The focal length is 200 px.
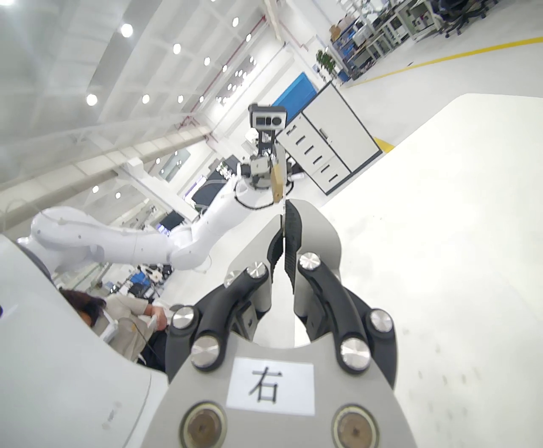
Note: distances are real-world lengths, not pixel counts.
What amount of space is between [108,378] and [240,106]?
7.080m

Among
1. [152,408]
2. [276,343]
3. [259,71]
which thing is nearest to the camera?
[152,408]

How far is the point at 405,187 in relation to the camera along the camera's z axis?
43.3cm

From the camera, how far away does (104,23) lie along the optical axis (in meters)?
2.631

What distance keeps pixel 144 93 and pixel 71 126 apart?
173.6cm

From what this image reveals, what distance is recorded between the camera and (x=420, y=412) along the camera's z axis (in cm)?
18.4

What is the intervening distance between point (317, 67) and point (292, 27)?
1.326 m

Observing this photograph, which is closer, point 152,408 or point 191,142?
point 152,408

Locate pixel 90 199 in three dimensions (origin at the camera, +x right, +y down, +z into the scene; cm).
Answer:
(-462.3, -33.5, 470.6)

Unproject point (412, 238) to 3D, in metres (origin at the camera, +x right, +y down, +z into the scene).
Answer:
(0.234, 0.043, 0.338)

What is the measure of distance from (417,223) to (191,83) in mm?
6979

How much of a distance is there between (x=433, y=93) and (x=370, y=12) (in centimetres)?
459.1

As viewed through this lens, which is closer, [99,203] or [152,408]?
[152,408]

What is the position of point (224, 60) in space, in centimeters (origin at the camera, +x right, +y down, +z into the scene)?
(-155.5, -473.2, 600.2)

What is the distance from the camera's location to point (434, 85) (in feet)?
7.163

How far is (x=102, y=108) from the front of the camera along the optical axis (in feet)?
12.674

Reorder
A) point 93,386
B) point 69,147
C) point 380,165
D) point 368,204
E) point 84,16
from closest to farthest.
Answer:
point 93,386 < point 368,204 < point 380,165 < point 84,16 < point 69,147

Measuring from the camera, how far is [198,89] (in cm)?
612.3

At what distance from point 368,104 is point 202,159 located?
481.1cm

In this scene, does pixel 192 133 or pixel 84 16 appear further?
pixel 192 133

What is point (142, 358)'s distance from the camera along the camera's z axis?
128.8 cm

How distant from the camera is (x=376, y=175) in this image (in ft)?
1.819

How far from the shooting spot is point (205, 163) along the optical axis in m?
6.397
